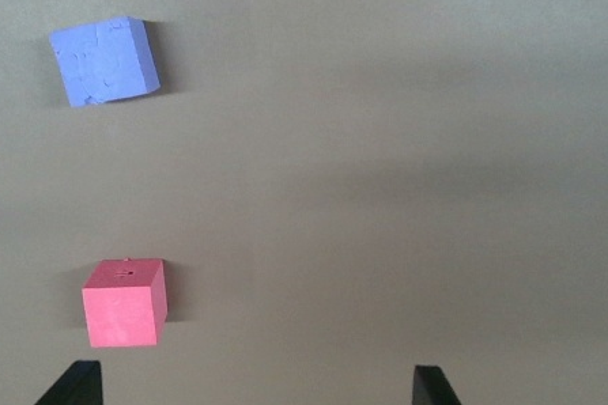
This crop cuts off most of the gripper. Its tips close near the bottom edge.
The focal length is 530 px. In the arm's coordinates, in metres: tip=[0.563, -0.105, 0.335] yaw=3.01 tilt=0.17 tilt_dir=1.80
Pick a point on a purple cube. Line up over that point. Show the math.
Purple cube: pixel (104, 57)
Spot straight below the gripper: (257, 173)
Gap right in the image ≈ -0.114 m
Gap up in the image ≈ 0.108 m
Image right, in the arm's axes = (cos(yaw), sin(yaw)) = (cos(3.01), sin(3.01)) = (-0.991, 0.131)
Image up, in the arm's axes = (-sin(yaw), cos(yaw)) = (-0.131, -0.991)
Move = gap right × image right + gap up × image up = -0.114 × (-0.991, 0.131) + 0.108 × (-0.131, -0.991) = (0.099, -0.122) m
Target = tip + move = (0.563, -0.105) + (0.099, -0.122) = (0.662, -0.227) m
Length of the move = √(0.099² + (-0.122)²) = 0.157 m
Lined up before moving (within 0.02 m)? 0.157 ≥ 0.02, so no
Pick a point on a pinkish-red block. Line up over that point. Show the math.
Pinkish-red block: pixel (125, 291)
Spot straight below the gripper: (257, 173)
Gap right in the image ≈ -0.118 m
Gap up in the image ≈ -0.090 m
Image right, in the arm's axes = (cos(yaw), sin(yaw)) = (cos(3.01), sin(3.01)) = (-0.991, 0.131)
Image up, in the arm's axes = (-sin(yaw), cos(yaw)) = (-0.131, -0.991)
Move = gap right × image right + gap up × image up = -0.118 × (-0.991, 0.131) + (-0.090) × (-0.131, -0.991) = (0.129, 0.074) m
Target = tip + move = (0.563, -0.105) + (0.129, 0.074) = (0.692, -0.031) m
Length of the move = √(0.129² + 0.074²) = 0.149 m
Lined up before moving (within 0.02 m)? 0.149 ≥ 0.02, so no
